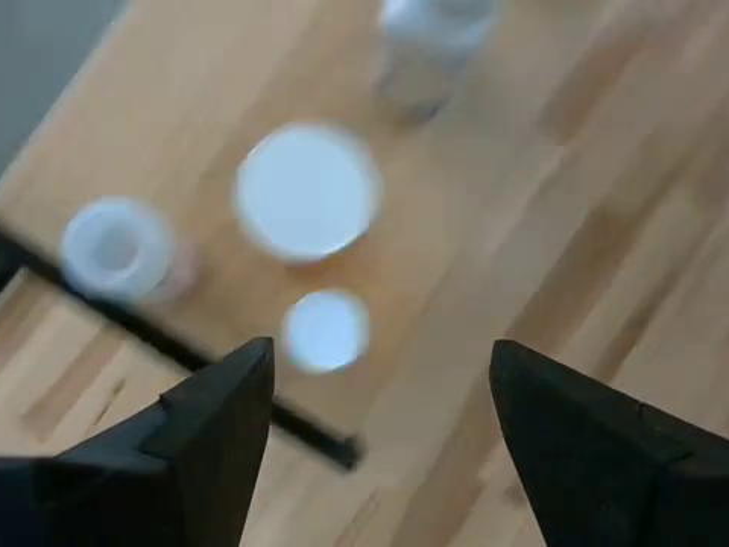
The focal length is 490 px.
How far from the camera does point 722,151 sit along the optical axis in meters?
0.403

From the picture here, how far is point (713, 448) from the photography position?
0.204ft

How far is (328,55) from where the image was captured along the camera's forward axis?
0.771 feet

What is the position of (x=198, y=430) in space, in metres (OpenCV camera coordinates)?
(-0.022, 0.021, 0.063)

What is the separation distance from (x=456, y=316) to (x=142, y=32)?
0.274 meters

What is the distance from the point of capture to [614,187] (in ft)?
1.294

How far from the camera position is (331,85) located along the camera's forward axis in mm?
235

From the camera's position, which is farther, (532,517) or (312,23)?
(532,517)

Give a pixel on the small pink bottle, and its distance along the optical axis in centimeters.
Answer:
(126, 254), 15.6 centimeters

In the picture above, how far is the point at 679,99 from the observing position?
1.327 ft

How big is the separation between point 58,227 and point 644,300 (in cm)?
39.8

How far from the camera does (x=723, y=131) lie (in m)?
0.405

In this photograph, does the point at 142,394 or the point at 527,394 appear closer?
the point at 527,394

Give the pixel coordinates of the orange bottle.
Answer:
[307, 192]

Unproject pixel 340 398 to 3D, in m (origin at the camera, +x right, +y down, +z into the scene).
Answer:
(-0.011, 0.057, 0.223)

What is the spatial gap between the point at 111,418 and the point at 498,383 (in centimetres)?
33.7

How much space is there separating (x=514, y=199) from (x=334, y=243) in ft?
0.878

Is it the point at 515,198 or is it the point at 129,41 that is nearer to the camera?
the point at 129,41

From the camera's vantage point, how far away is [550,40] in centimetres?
24.3
